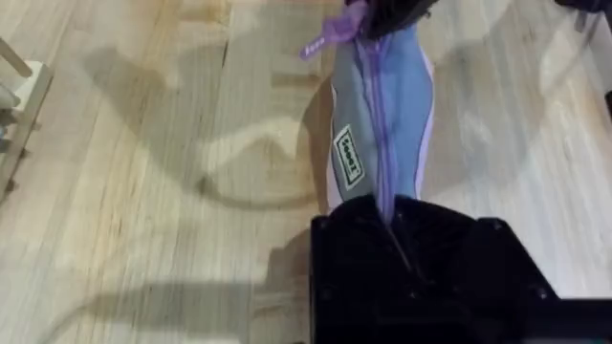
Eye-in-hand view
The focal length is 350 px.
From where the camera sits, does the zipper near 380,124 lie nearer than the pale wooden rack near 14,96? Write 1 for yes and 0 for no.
1
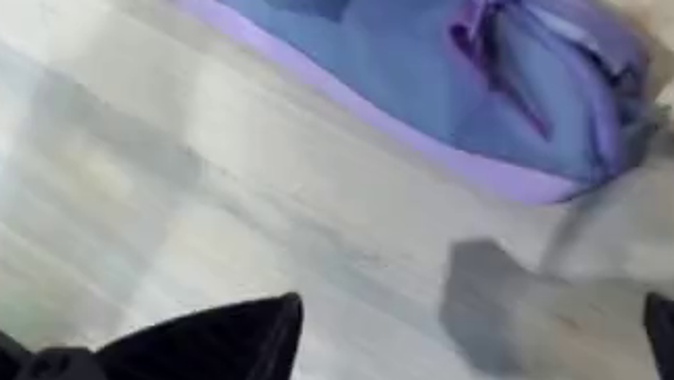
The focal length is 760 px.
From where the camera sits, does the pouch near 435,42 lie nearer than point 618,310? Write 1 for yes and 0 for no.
1
